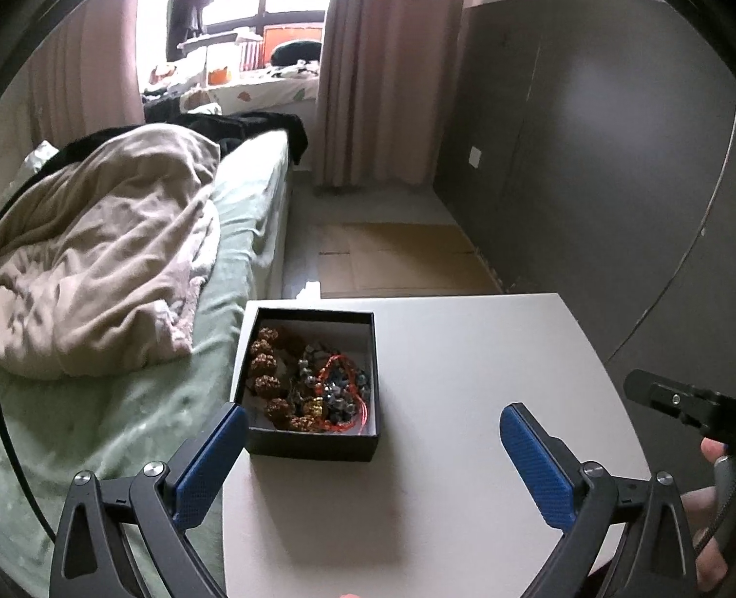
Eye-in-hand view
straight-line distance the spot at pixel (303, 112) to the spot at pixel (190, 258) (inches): 51.3
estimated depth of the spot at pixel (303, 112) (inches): 50.9
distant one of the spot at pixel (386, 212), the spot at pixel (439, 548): spot at pixel (386, 212)
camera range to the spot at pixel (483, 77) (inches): 38.8
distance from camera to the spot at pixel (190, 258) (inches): 14.0
